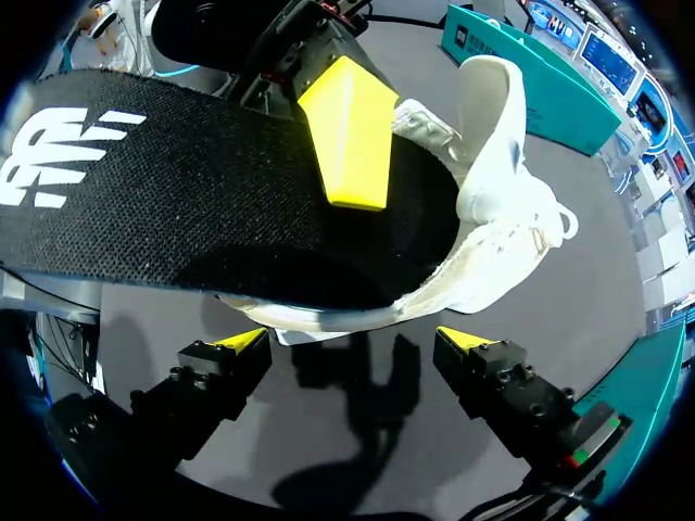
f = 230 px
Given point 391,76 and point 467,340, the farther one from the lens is point 391,76.
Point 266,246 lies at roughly 0.051 m from the camera.
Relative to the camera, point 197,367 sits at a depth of 0.060 m.
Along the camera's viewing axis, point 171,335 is 0.163 m out.
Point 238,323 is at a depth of 0.171 m.
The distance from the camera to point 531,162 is 0.240 m.
